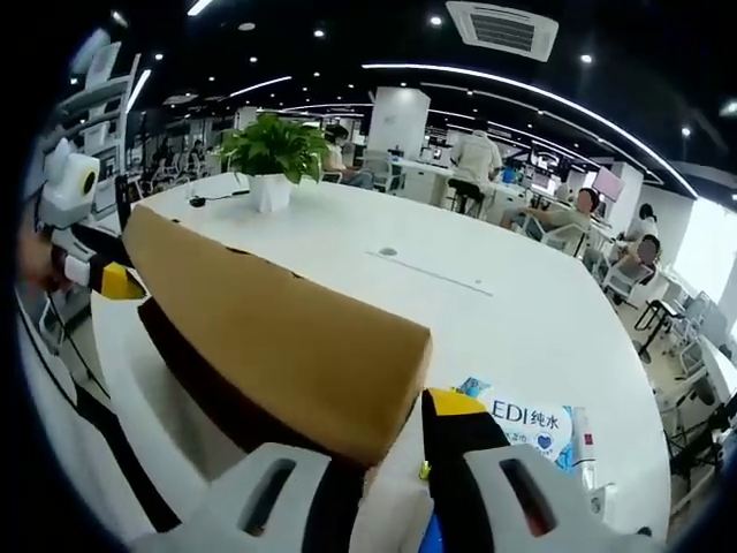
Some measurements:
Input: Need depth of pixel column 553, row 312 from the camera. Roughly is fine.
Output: around 17 inches
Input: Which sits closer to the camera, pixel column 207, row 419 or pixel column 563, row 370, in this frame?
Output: pixel column 207, row 419
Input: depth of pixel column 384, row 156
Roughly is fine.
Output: around 119 inches
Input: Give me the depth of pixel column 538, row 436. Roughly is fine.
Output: around 6 inches
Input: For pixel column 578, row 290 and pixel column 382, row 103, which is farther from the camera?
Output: pixel column 382, row 103
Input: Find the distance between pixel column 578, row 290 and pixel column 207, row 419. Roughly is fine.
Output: around 34 inches
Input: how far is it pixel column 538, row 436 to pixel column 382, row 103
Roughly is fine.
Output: around 236 inches
